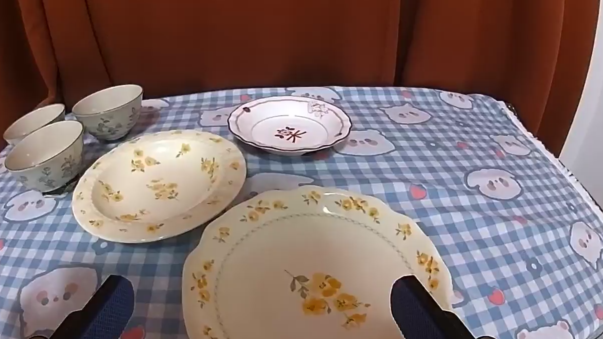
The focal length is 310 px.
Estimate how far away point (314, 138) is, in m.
0.44
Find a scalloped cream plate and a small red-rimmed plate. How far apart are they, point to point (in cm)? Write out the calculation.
Scalloped cream plate: at (290, 277), depth ≈ 25.7 cm
Small red-rimmed plate: at (277, 123), depth ≈ 47.4 cm
Gap in the image plane ≈ 17.8 cm
Depth gap = 47.4 - 25.7 = 21.7 cm
Distance = √(gap in the image plane² + depth gap²) = √(17.8² + 21.7²) = 28.1 cm
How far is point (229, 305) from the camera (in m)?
0.23
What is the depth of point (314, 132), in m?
0.45
